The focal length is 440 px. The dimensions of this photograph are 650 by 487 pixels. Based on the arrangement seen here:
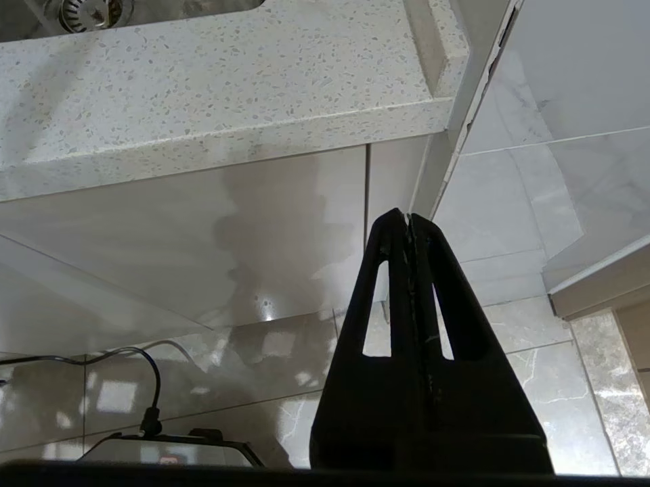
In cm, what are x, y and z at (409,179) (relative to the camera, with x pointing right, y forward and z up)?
(8.0, 40.7, 6.0)

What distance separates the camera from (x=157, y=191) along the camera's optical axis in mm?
354

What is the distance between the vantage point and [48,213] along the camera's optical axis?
0.37m

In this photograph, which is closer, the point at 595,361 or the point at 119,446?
the point at 119,446

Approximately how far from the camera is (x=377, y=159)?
0.36 metres

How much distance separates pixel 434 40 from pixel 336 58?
0.07m

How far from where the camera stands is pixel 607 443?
995mm

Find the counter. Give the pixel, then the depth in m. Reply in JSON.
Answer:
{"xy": [200, 101], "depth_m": 0.296}

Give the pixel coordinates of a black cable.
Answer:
(157, 379)

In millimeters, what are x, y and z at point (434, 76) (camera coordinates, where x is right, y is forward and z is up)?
(71, 278, 108)

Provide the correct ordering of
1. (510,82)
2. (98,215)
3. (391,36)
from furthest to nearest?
(98,215)
(391,36)
(510,82)

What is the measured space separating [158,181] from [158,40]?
3.84 inches

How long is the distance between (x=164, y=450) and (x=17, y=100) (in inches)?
28.87

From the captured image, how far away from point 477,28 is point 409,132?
8.6 cm

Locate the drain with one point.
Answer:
(89,9)

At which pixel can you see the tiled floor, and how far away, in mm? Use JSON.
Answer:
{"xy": [525, 352], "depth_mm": 1045}

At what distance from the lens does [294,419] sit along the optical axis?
1059 millimetres

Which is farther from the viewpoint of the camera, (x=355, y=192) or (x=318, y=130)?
(x=355, y=192)

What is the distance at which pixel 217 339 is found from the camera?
109.3 cm

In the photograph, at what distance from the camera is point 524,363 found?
40.86 inches

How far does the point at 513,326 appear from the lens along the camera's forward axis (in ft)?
3.48
